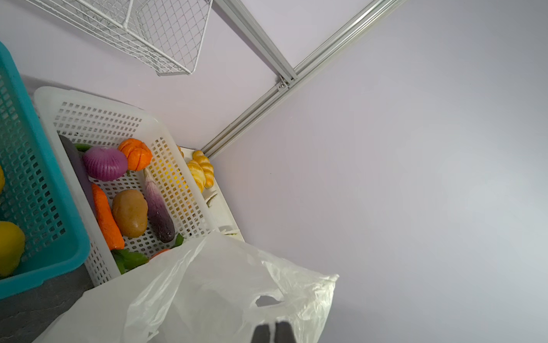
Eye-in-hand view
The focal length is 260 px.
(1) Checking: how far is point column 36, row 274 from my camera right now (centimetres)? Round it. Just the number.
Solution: 26
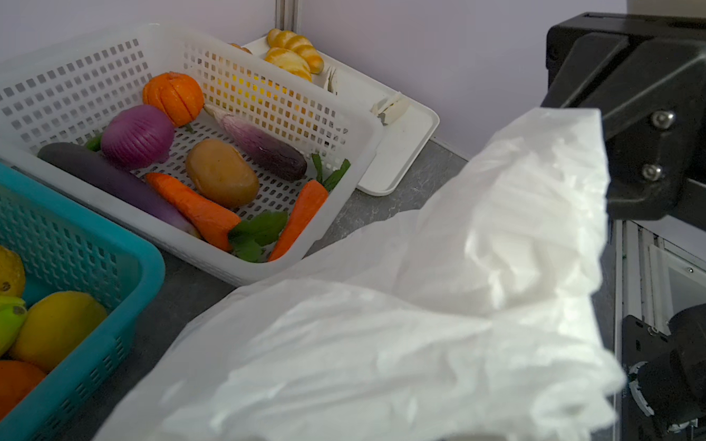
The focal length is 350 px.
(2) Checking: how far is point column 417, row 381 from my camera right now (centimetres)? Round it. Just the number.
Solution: 7
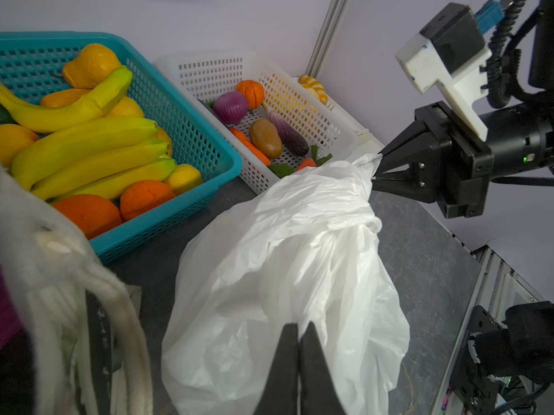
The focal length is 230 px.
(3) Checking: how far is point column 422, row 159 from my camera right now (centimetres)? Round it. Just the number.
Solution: 20
